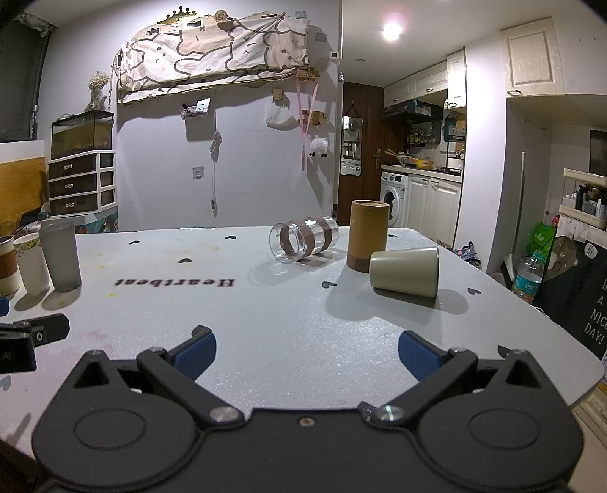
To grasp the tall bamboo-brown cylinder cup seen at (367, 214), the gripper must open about 7 cm.
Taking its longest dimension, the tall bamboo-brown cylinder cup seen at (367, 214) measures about 12 cm.
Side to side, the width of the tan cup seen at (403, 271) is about 6 cm.
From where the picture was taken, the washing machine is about 285 cm away.
